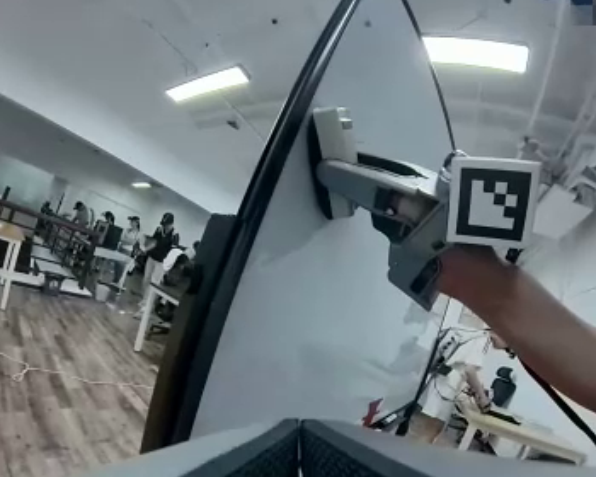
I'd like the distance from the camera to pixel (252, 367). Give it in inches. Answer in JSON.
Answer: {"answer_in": 10.0}
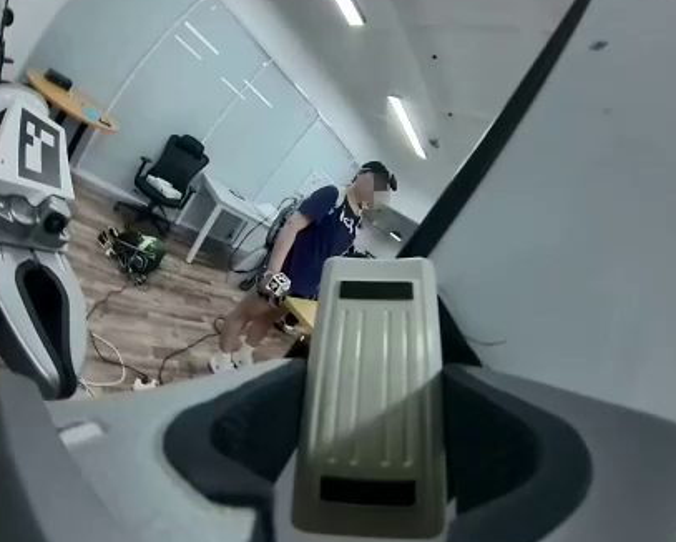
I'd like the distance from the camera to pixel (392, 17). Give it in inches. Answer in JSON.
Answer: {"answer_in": 83.3}
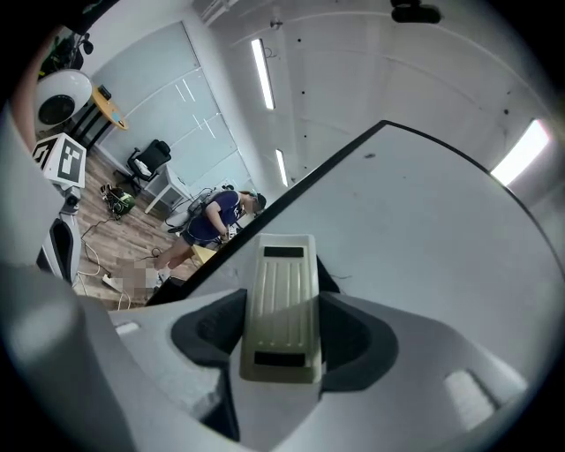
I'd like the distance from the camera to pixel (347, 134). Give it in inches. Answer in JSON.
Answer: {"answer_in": 88.9}
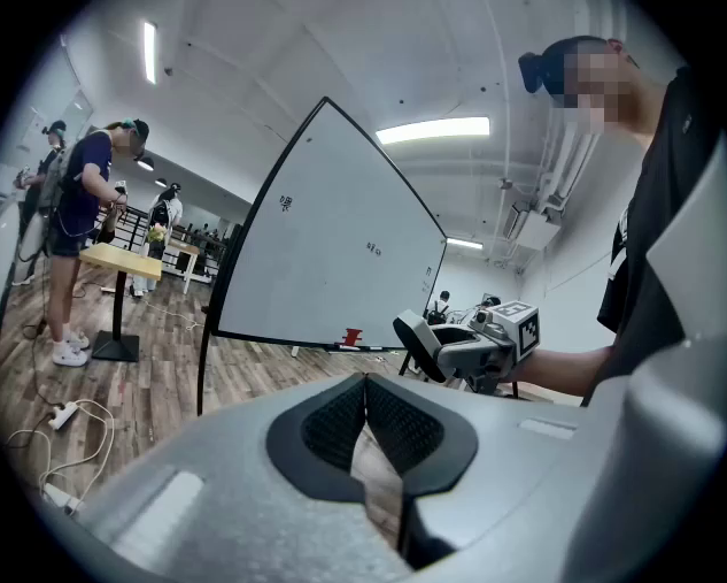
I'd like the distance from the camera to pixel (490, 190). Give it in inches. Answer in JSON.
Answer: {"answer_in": 87.1}
